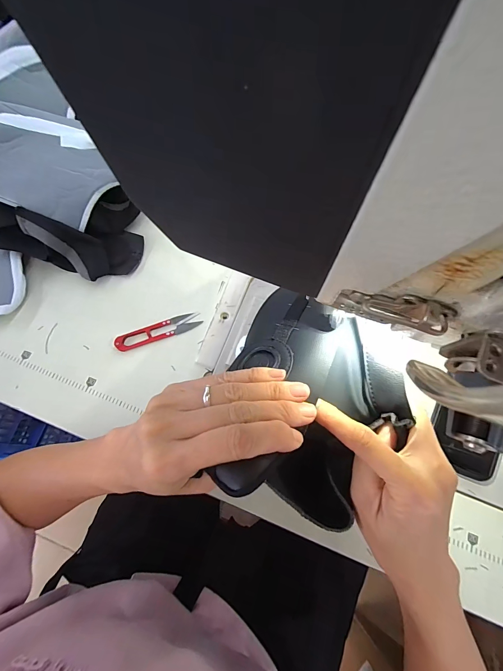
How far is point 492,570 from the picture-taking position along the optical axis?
1.166 ft

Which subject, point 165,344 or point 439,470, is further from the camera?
point 165,344

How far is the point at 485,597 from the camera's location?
13.64 inches

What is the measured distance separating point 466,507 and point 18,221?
0.65 metres

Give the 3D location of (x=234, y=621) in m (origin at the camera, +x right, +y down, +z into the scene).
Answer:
(-0.022, 0.375, 0.421)

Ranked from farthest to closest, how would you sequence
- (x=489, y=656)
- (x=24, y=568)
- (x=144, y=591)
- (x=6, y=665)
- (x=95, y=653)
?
1. (x=489, y=656)
2. (x=144, y=591)
3. (x=24, y=568)
4. (x=95, y=653)
5. (x=6, y=665)

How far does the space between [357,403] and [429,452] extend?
54 millimetres

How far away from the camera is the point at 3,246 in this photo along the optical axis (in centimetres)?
44.8

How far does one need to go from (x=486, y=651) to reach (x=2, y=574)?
34.79 inches

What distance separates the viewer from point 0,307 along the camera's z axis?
429mm

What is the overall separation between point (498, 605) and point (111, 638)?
388 millimetres

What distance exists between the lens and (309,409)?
0.22 metres

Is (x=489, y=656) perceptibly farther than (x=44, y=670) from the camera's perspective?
Yes

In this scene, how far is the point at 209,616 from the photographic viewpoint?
41.2 cm

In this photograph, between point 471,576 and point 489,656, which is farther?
point 489,656

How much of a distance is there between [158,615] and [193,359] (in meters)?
0.28

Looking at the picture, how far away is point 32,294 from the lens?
0.46m

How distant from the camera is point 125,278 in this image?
1.559ft

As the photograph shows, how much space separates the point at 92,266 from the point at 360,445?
42.5cm

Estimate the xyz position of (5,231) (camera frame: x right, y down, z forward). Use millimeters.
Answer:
(-331, -139, 432)

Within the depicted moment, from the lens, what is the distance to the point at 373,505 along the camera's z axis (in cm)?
21.8

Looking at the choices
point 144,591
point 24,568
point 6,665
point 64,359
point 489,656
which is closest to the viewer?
point 6,665

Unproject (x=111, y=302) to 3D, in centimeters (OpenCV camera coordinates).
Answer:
(-20.2, -4.7, 46.3)
